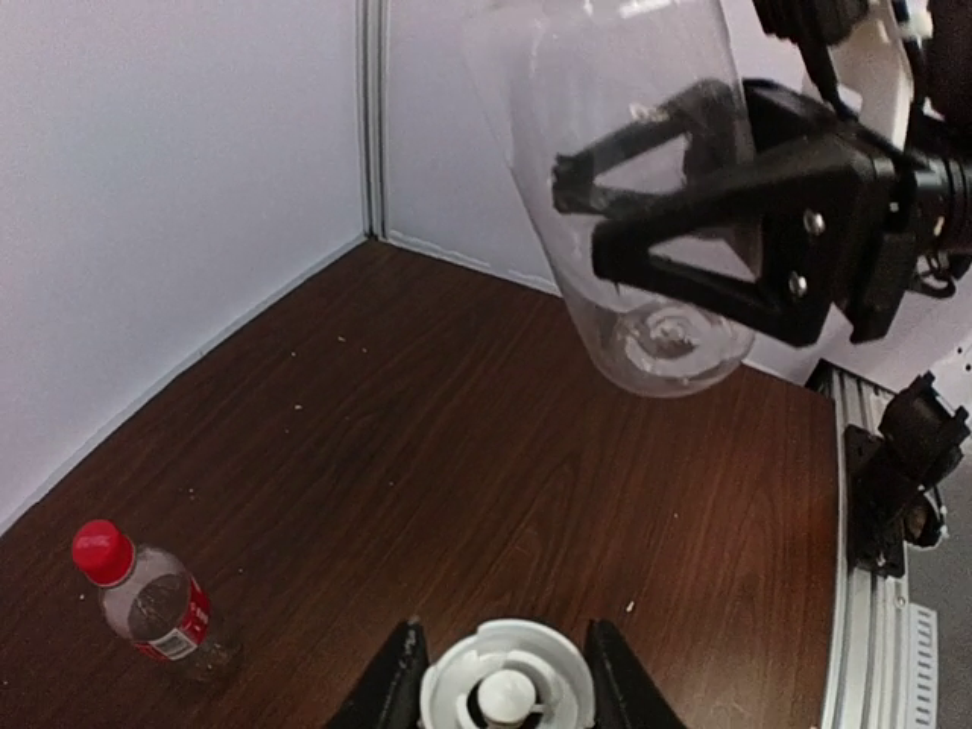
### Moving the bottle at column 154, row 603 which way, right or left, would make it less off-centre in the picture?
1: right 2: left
1

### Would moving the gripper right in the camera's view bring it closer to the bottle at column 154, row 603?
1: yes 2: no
2

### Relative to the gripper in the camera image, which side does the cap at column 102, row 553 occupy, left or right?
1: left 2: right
1

